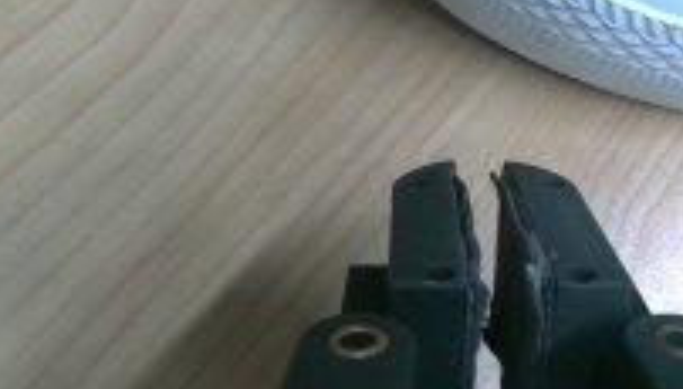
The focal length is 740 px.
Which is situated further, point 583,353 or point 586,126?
point 586,126

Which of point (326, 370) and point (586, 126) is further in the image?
point (586, 126)

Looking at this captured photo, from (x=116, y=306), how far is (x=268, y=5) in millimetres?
68

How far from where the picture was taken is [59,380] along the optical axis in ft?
0.427

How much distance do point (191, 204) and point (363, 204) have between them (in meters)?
0.032

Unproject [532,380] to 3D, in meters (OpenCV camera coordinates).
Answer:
(0.020, 0.020, 0.076)

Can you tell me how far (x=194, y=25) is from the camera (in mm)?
153

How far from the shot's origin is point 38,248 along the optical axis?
0.449 ft

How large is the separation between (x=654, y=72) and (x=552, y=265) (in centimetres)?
7.4

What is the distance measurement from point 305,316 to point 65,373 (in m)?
0.042

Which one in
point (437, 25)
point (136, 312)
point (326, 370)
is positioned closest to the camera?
point (326, 370)

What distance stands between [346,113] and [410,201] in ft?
0.201

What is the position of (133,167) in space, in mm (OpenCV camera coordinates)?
(-39, -5, 143)

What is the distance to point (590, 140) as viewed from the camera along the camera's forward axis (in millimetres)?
150

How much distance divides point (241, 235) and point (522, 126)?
6.1cm

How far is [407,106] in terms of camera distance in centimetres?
15.0

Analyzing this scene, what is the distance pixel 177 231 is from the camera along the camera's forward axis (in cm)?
13.9

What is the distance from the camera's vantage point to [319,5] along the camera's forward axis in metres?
0.156

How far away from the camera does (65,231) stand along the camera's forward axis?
0.453ft

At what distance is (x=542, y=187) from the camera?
0.092 meters

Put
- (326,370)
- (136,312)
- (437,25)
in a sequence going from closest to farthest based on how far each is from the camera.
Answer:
(326,370) < (136,312) < (437,25)

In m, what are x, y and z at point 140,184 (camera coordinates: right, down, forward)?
(-0.037, -0.002, 0.142)

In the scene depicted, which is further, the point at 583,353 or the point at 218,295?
the point at 218,295
